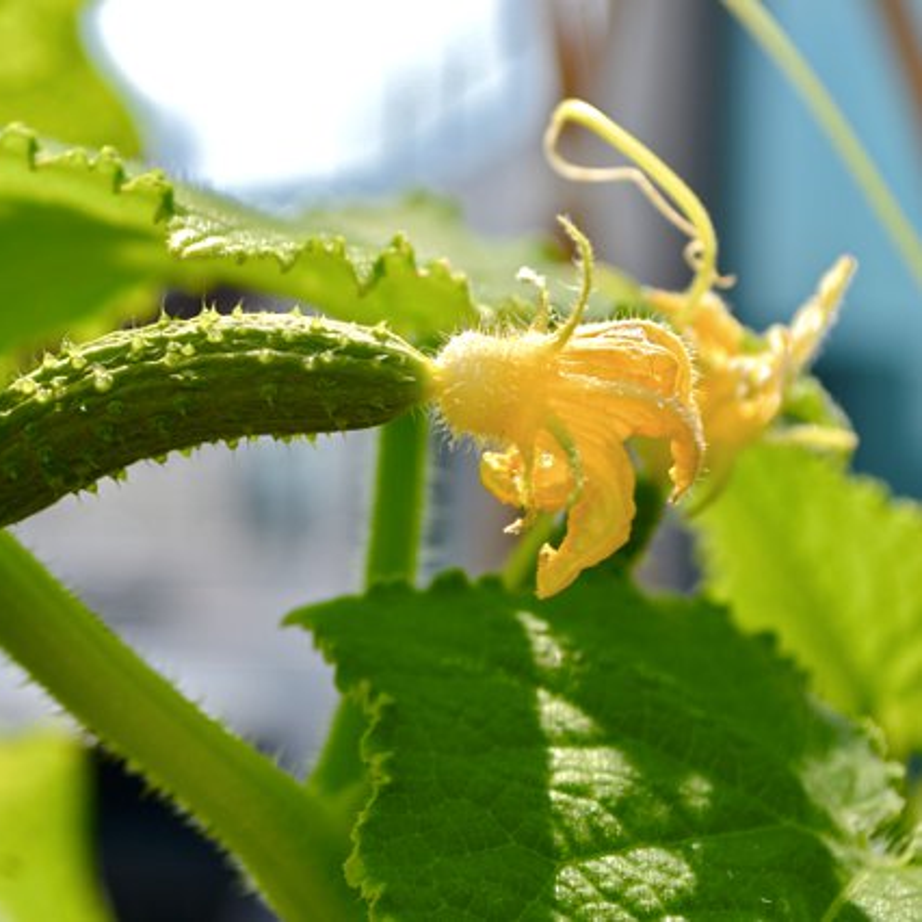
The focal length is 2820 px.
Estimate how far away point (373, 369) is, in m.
0.228
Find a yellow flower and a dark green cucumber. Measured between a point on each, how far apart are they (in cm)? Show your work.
Yellow flower: pixel (572, 423), depth ≈ 24.1 cm
Dark green cucumber: pixel (150, 412), depth ≈ 22.9 cm
Offset across the image ≈ 3.6 cm
Depth offset = 24.1 - 22.9 = 1.2 cm
Total distance = √(offset across the image² + depth offset²) = √(3.6² + 1.2²) = 3.8 cm
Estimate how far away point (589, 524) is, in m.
0.236
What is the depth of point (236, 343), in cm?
23.0
